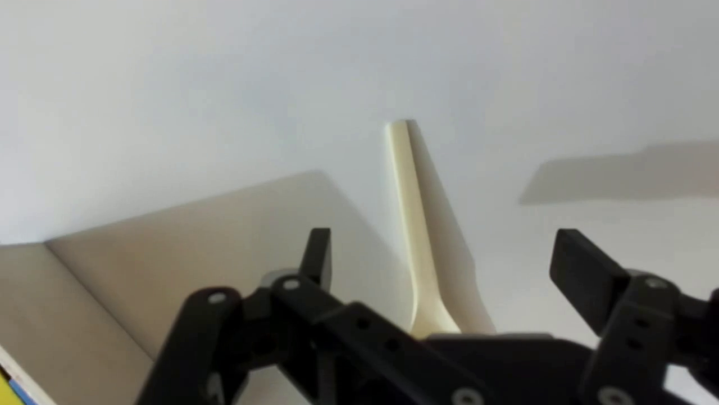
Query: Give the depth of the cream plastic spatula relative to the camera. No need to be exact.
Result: approximately 21 centimeters
